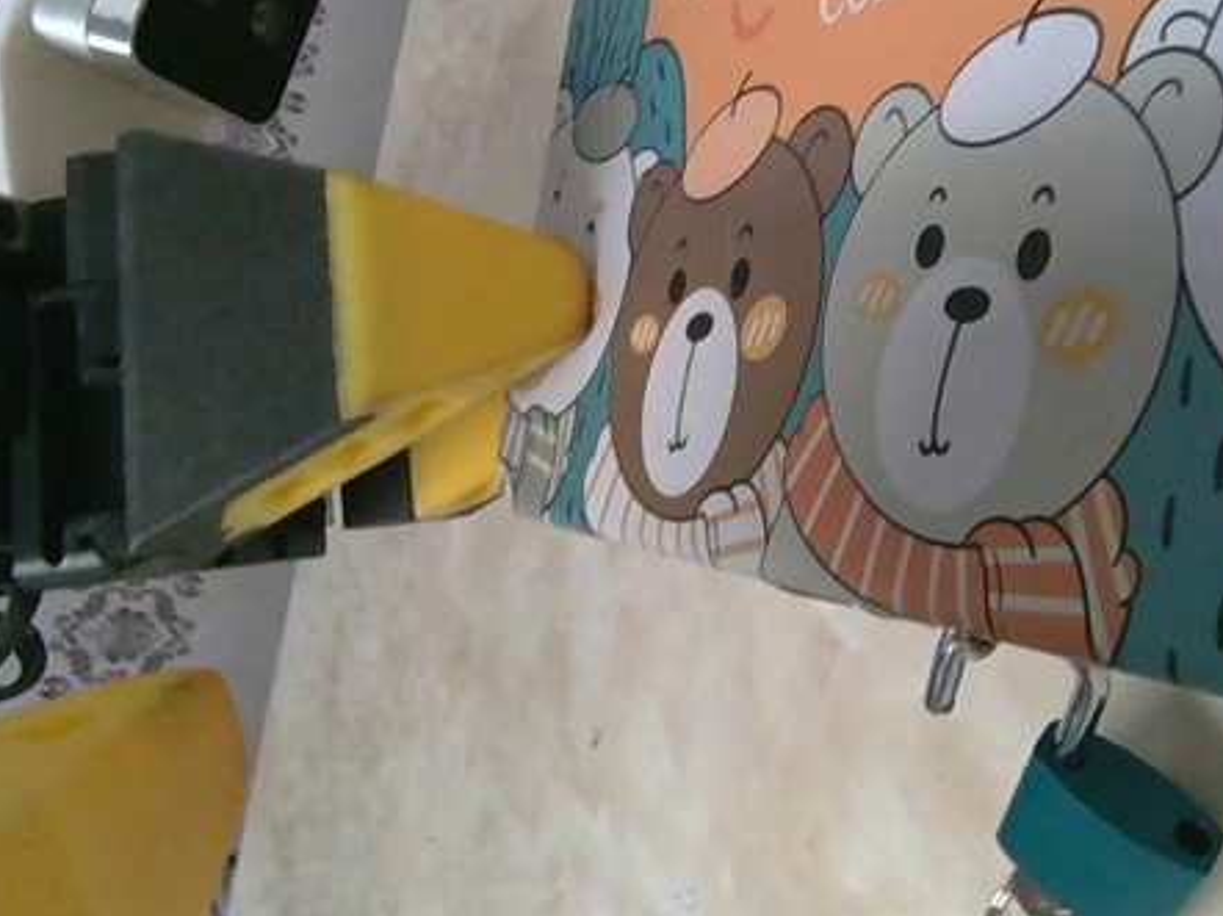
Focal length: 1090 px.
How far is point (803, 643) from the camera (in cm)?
22.4
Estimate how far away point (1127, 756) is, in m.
0.15
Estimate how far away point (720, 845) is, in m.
0.23
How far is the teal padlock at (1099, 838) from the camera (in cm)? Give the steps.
Real size ≈ 2.2 cm
Edge pixels: (1054, 902), (1151, 767)
Size in the image = sqrt((1151 - 1054)^2 + (902 - 767)^2) = 166 px
Distance = focal length * real size / size in the image = 1090 * 2.2 / 166 = 14.4 cm
